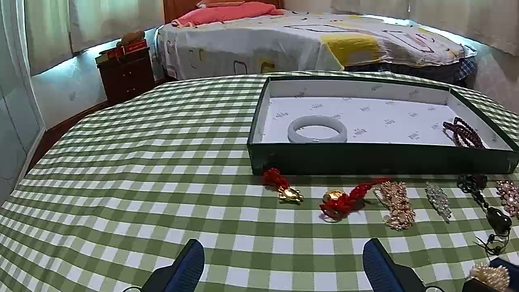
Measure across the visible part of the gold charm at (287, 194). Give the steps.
Real size ≈ 2.0 cm
Edges: (278, 193), (303, 196)
Size in the image = √((303 - 278)² + (196 - 193)²) = 25 px
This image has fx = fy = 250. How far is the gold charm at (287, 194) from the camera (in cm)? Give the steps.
Distance = focal length × real size / size in the image = 250 × 2.0 / 25 = 20.0 cm
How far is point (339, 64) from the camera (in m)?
0.55
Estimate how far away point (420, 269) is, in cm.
14.6
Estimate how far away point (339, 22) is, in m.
1.03
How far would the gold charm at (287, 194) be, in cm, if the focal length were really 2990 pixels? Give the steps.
Distance = focal length × real size / size in the image = 2990 × 2.0 / 25 = 239.2 cm
